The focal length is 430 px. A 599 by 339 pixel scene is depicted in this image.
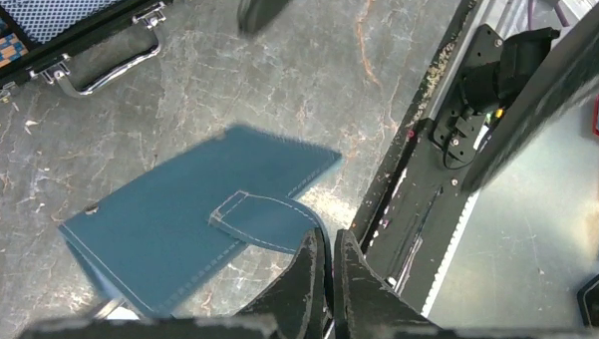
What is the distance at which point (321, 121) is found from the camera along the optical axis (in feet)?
1.666

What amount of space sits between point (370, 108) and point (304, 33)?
119 mm

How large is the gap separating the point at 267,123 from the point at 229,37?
0.322 ft

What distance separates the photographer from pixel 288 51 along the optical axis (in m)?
0.495

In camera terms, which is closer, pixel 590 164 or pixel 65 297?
pixel 65 297

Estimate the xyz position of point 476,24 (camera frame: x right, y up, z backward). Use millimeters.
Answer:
(256, 209, -606)

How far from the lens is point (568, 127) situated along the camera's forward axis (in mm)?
679

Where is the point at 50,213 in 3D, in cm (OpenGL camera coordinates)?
(-22.1, -4.0, -40.2)

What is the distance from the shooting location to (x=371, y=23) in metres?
0.538

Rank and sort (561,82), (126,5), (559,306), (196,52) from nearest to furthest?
(561,82)
(126,5)
(196,52)
(559,306)

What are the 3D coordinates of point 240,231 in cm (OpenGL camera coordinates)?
(-2.2, -2.4, -16.6)

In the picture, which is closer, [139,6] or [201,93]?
[139,6]

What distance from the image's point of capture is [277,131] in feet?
1.597

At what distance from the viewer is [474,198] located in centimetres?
59.3

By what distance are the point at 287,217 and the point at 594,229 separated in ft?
2.461

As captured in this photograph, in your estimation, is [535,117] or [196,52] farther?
[196,52]

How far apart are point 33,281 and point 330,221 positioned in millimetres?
295

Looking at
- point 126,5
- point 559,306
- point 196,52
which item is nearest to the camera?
point 126,5

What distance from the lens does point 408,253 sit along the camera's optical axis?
1.789 feet

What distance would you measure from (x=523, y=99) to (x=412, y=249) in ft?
1.473

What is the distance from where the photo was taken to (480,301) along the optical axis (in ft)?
1.944

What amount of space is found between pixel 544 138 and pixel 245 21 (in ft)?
2.140

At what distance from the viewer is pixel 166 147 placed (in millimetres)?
443
